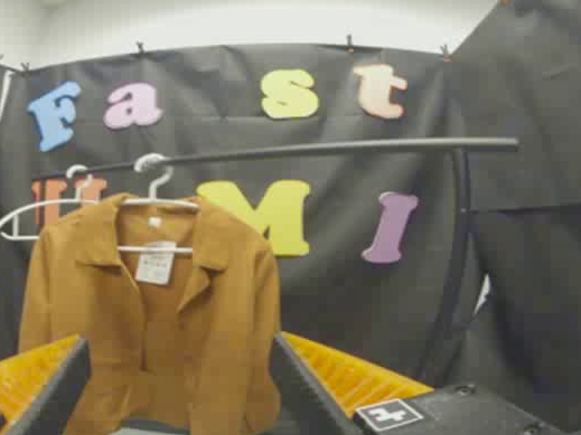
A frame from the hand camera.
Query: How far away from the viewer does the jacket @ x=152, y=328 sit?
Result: I'd estimate 545 mm.
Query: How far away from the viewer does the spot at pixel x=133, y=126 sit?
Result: I'd estimate 1055 mm.
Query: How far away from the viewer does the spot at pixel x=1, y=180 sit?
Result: I'd estimate 889 mm.
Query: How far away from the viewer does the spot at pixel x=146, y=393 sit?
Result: I'd estimate 552 mm.
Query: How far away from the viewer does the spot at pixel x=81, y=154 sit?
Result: I'd estimate 1044 mm.
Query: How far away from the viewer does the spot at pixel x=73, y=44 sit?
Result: I'd estimate 1245 mm.
